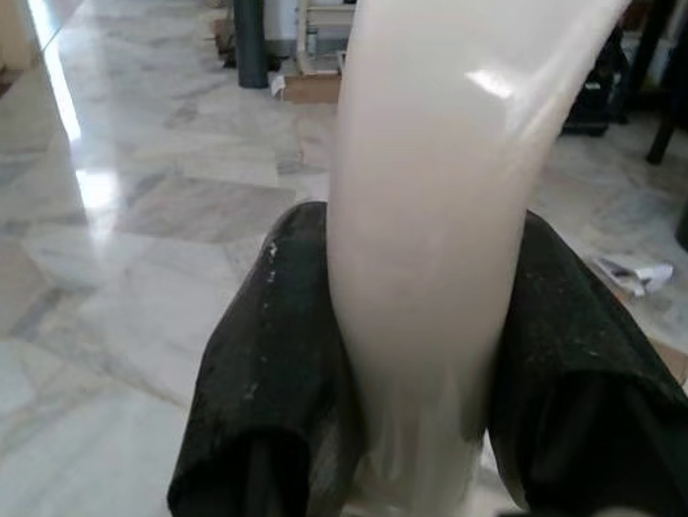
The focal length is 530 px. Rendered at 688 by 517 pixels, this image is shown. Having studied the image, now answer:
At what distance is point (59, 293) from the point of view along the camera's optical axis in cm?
114.1

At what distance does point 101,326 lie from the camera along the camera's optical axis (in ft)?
3.508

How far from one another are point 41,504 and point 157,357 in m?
0.288

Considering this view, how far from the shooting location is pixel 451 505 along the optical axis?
0.080 m

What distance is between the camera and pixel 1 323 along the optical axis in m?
1.064

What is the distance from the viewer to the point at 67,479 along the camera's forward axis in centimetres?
83.9

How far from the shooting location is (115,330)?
1065 millimetres

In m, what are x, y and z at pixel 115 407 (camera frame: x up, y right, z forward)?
(-0.256, -0.393, 0.927)

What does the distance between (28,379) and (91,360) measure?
0.106 m

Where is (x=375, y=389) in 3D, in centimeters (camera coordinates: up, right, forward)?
(-1.6, 0.4, 6.5)

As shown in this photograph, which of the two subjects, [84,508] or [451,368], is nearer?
[451,368]

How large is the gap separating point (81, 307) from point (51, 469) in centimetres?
35.5

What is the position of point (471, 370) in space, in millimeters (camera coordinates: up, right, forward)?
(-13, 15, 64)

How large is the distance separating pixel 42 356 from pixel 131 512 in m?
0.370

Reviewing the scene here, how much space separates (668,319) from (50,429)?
1242 mm

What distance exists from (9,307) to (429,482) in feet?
4.080

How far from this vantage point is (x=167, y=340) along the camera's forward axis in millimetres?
1049

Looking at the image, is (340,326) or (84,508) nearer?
(340,326)

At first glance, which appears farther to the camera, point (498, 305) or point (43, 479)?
point (43, 479)

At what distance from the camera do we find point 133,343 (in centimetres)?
103.9

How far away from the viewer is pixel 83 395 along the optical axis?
942 mm
